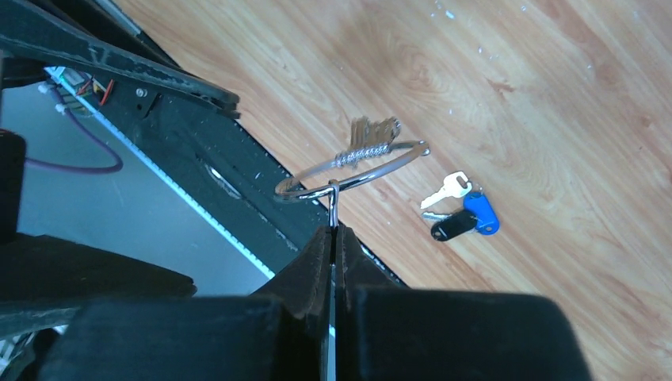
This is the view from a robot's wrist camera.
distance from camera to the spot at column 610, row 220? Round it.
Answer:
30 cm
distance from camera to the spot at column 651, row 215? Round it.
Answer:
29 cm
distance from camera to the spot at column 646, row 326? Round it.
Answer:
33 cm
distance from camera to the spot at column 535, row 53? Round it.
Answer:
27 cm
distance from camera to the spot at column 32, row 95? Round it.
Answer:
42 cm
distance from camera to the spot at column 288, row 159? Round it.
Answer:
37 cm
